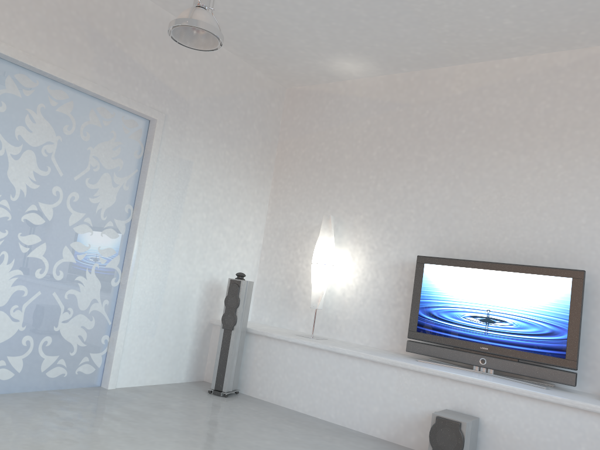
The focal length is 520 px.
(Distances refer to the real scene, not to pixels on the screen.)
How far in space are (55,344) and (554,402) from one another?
12.5ft

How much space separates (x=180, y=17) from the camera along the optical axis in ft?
11.4

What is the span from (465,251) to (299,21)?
2583mm

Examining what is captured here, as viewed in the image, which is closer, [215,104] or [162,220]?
[162,220]

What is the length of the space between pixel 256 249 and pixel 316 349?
1703 millimetres

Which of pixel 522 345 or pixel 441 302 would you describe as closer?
pixel 522 345

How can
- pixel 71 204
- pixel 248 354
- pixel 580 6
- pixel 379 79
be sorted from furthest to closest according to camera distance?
pixel 379 79 → pixel 248 354 → pixel 71 204 → pixel 580 6

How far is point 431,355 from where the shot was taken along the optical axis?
14.8 feet

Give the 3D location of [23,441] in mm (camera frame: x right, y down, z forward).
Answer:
(-1633, 1277, 3066)

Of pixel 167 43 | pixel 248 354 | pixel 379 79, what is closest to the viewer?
pixel 167 43

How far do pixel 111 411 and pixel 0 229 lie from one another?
62.7 inches

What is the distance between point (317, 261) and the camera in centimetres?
518

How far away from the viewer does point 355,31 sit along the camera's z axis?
4753 mm

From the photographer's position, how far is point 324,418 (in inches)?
181

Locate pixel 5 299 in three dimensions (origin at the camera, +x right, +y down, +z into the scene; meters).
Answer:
(-2.23, 0.56, 3.94)

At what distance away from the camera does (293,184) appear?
19.9 ft

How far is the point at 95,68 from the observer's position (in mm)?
4344

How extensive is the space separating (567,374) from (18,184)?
4.40 m

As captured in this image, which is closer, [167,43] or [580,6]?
[580,6]

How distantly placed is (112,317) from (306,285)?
2037 millimetres

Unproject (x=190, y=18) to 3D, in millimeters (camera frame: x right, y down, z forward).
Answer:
(-721, -1363, 3429)

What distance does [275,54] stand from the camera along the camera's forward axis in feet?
18.0

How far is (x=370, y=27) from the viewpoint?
15.2ft
